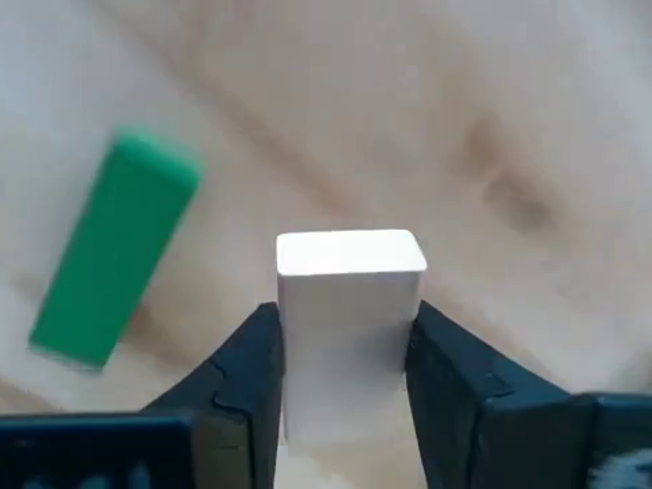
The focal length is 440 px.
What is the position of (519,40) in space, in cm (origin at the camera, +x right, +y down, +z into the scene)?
(5.3, -5.7, 12.5)

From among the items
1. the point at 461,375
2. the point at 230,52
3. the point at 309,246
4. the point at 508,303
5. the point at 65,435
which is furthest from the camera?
the point at 508,303

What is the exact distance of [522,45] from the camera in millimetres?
126

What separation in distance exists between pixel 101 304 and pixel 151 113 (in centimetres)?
6.0

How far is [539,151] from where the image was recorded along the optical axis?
14.0 centimetres

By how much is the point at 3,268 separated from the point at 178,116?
7.6cm

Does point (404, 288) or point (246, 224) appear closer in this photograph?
point (404, 288)

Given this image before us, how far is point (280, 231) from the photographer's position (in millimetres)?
140

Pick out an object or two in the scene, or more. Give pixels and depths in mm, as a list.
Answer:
- plain block (345, 315): 92 mm
- green bar (114, 247): 122 mm

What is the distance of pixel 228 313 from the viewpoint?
0.150m

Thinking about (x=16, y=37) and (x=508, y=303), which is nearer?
(x=16, y=37)

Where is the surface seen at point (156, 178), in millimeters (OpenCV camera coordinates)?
(-45, -18, 115)

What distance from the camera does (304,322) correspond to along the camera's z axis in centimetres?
9.3

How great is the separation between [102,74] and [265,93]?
0.144ft

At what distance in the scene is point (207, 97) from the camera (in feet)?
0.393

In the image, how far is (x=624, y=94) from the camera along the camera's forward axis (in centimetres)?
13.6

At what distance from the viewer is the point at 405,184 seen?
0.139 meters

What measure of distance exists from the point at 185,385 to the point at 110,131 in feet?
0.280
